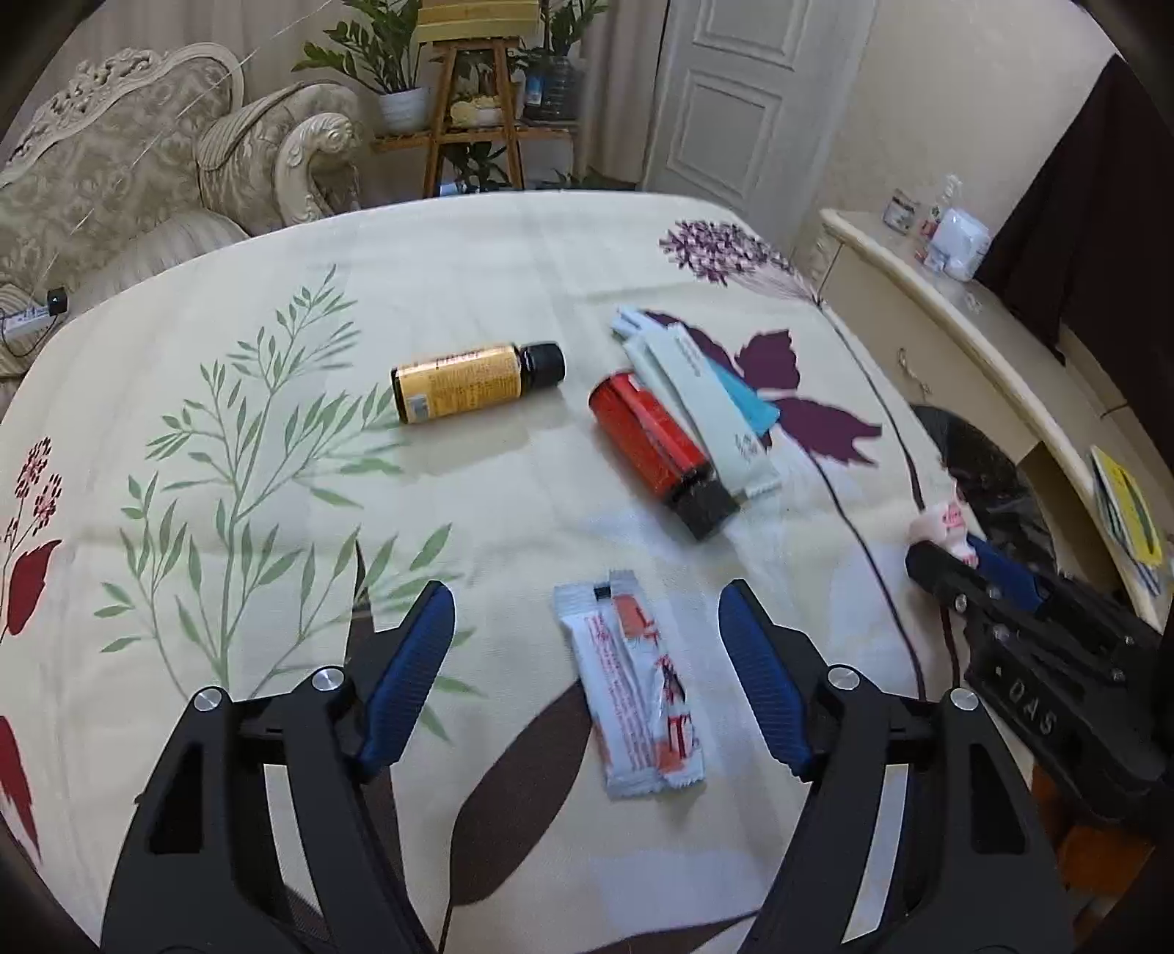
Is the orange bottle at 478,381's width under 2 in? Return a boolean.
true
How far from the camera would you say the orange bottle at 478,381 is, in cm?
approx. 17.1 cm
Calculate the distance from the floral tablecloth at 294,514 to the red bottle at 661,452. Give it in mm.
approx. 141 mm
